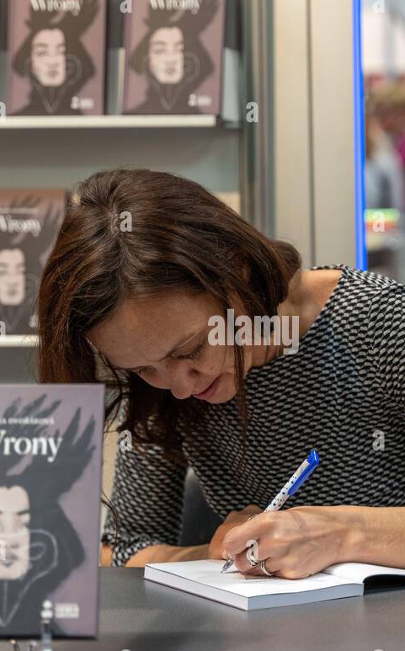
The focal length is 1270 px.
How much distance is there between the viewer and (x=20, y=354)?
304 centimetres

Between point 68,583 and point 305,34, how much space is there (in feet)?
6.25

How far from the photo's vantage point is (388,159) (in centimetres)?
662

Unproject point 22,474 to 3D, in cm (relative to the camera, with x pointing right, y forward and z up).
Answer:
(-18, 125, -15)

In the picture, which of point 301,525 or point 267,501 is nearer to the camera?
point 301,525

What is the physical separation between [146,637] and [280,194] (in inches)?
64.2

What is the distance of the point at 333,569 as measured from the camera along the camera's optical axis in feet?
5.22

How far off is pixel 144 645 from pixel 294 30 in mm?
1826

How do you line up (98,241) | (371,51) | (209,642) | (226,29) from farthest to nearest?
1. (371,51)
2. (226,29)
3. (98,241)
4. (209,642)

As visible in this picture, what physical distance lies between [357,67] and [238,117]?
0.29 meters

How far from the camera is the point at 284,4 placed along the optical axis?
287cm

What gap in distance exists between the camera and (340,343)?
6.05 feet

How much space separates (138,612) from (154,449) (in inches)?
21.5

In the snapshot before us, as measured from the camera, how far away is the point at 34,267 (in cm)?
294

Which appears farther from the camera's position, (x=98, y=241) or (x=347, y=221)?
(x=347, y=221)

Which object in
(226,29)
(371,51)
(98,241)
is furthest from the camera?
(371,51)

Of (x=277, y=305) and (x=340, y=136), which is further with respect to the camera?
(x=340, y=136)

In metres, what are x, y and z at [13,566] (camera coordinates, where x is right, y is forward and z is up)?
(-0.18, 1.23, -0.23)

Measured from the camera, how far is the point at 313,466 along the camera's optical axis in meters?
1.61

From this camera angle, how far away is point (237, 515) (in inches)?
71.8

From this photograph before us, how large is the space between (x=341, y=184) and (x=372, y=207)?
11.0 ft

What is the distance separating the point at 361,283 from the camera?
6.14 ft

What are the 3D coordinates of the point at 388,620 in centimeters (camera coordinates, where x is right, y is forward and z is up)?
(21, 142, -33)
